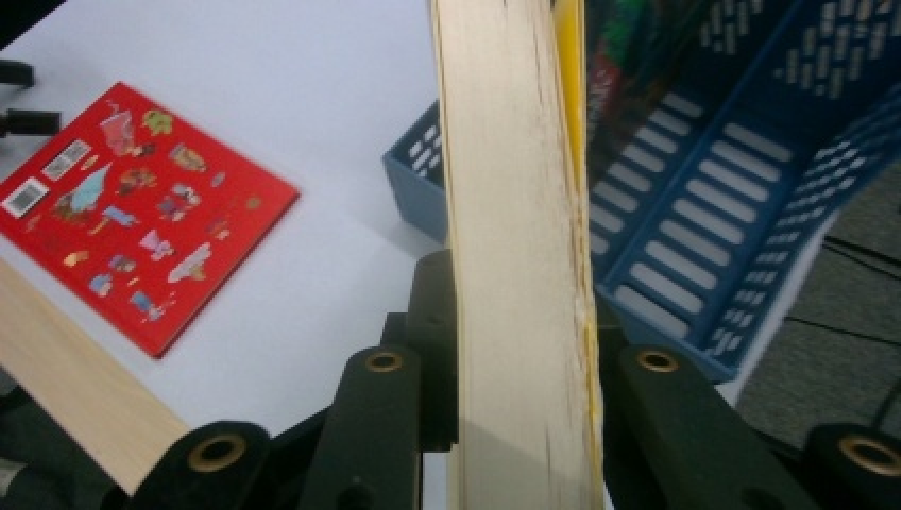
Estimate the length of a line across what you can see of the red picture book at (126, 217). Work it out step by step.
Real size ≈ 17.3 cm
Opposite edges: (69, 288), (198, 130)
Size in the image = √((198 - 69)² + (288 - 130)²) = 204 px
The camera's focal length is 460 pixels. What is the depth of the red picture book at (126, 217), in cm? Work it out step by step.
Distance = focal length × real size / size in the image = 460 × 17.3 / 204 = 39.0 cm
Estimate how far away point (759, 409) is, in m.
0.909
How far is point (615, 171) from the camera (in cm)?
39.9
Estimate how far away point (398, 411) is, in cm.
6.1
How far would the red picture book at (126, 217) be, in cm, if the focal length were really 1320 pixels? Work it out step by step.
Distance = focal length × real size / size in the image = 1320 × 17.3 / 204 = 111.9 cm
